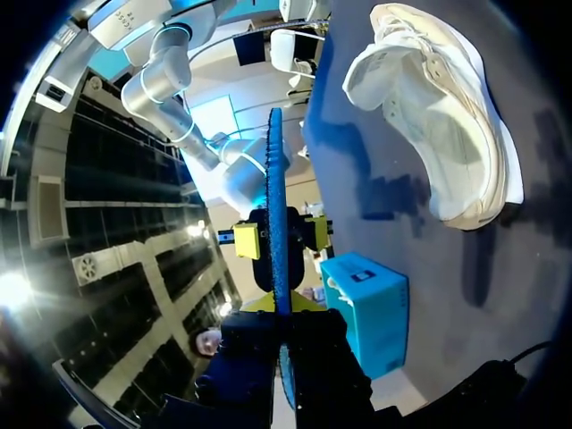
The edge-on insole at pixel x=275, y=179 appears at a camera distance of 0.09 metres.
Judging by eye, the point at x=365, y=261 is 0.54 metres from the camera.
The point at x=413, y=98 appears at a camera distance of 0.13 metres.
The direct distance between the point at x=224, y=306 and the edge-on insole at pixel x=275, y=179 works out to 6.67 metres.
The distance between the camera and the point at x=224, y=306 comes out to 5.70 metres.
The distance between the camera and the point at x=206, y=218 comes out to 5.67 metres.
